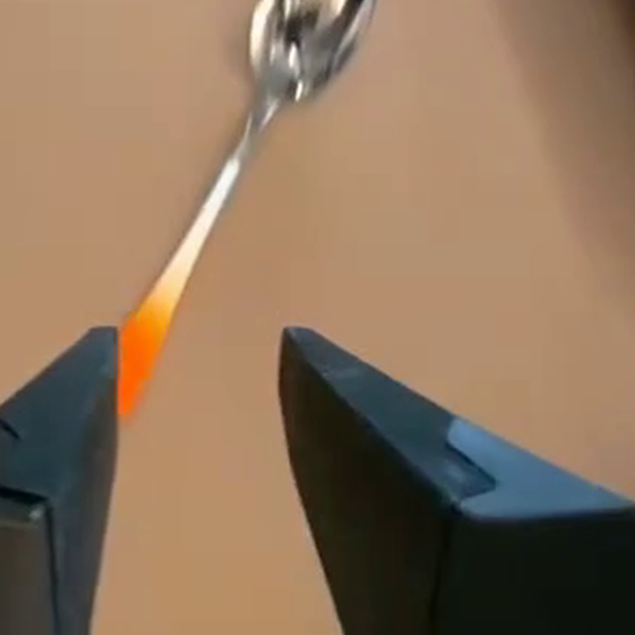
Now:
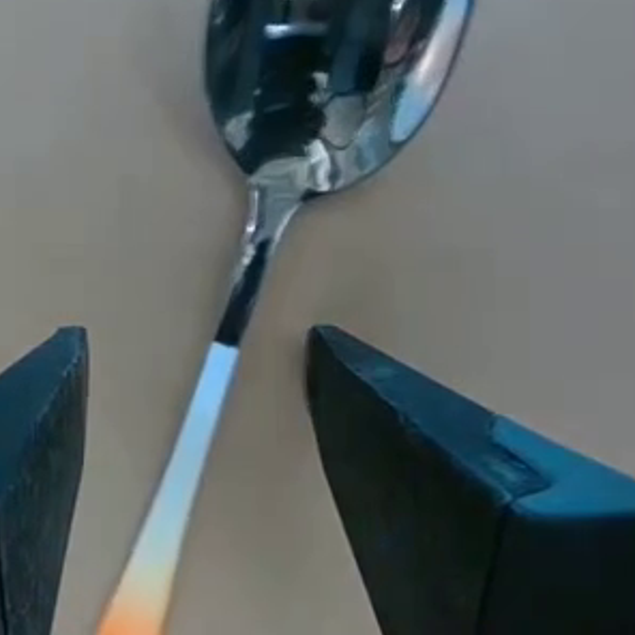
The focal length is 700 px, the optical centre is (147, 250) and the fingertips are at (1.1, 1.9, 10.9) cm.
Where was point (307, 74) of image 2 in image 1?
[300, 25]
